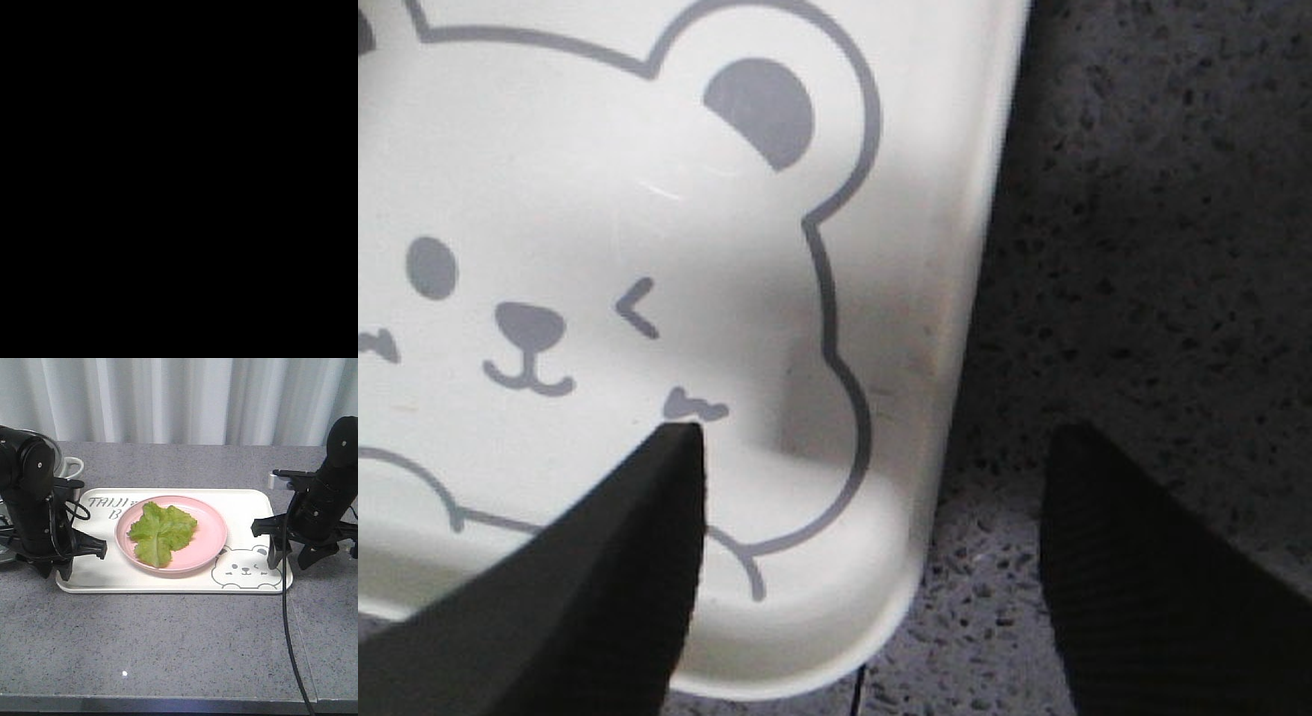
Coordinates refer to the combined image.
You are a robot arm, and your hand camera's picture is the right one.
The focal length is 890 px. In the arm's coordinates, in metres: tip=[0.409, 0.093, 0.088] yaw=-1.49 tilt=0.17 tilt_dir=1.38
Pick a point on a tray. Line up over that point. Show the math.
Tray: pixel (576, 99)
Spot straight below the gripper: (899, 423)
Error right in the picture ≈ -0.050 m
Error up in the picture ≈ 0.047 m
Picture right, in the arm's axes = (cos(yaw), sin(yaw)) = (cos(-1.49), sin(-1.49)) = (0.081, -0.997)
Picture up, in the arm's axes = (-sin(yaw), cos(yaw)) = (0.997, 0.081)
Move = error right × picture right + error up × picture up = -0.050 × (0.081, -0.997) + 0.047 × (0.997, 0.081) = (0.043, 0.054) m
Goal = tip + move = (0.409, 0.093) + (0.043, 0.054) = (0.452, 0.147) m
Distance to move = √(0.043² + 0.054²) = 0.069 m
Lined up before the move (within 0.02 m)? 0.069 ≥ 0.02, so no
